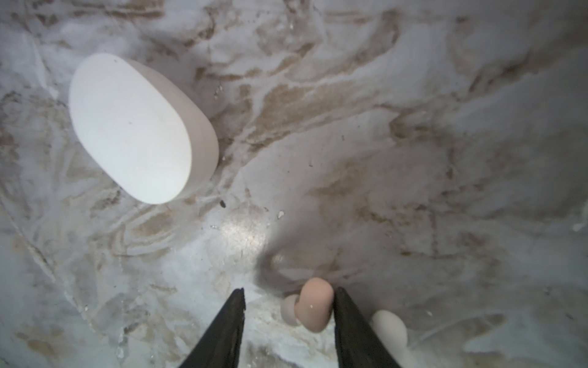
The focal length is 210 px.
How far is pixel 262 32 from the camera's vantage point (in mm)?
84

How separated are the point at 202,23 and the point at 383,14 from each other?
0.073m

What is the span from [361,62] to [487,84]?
4.3cm

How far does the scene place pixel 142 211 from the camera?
0.114 m

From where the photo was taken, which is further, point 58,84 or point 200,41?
point 58,84

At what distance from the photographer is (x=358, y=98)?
0.081 meters

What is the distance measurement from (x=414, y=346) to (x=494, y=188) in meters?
0.073

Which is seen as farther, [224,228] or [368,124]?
[224,228]

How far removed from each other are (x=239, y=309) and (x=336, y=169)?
0.067 m

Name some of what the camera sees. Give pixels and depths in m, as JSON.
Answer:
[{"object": "white earbud", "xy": [389, 328], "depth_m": 0.083}, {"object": "pink earbud", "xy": [314, 303], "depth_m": 0.090}, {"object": "shut white case", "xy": [137, 127], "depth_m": 0.076}]

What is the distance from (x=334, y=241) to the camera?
0.093 metres

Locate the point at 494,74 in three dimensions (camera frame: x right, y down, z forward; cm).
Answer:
(7.0, -3.5, 7.0)

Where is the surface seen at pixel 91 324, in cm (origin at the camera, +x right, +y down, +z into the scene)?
(-13.6, 9.1, 14.1)

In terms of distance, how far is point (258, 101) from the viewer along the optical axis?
0.293ft

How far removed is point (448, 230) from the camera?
0.082m

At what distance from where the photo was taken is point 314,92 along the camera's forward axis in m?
0.084

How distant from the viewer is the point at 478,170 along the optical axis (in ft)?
0.250
